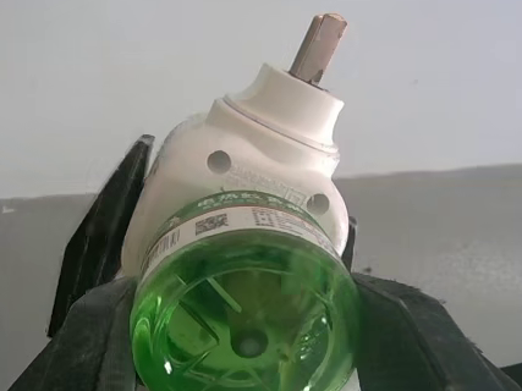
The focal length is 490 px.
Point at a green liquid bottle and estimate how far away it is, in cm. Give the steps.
Location: (245, 323)
Edges: (135, 296), (357, 326)
Apparent size = sqrt((357 - 135)^2 + (326 - 296)^2) = 224 px
Actual size ≈ 4.1 cm
Depth = focal length * actual size / apparent size = 490 * 4.1 / 224 = 9.0 cm
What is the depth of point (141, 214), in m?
0.111
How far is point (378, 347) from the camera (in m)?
0.083
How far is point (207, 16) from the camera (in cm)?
34.0
